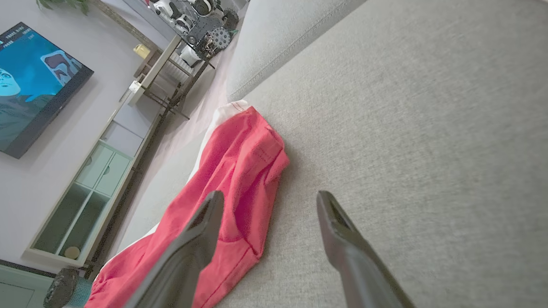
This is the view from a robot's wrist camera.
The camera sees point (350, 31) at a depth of 28 cm.
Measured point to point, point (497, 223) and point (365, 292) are 8 cm apart.
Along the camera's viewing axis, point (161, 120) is 294 cm out.
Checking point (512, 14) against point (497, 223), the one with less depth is point (497, 223).
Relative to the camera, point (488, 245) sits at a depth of 10 cm.
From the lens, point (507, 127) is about 11 cm away.
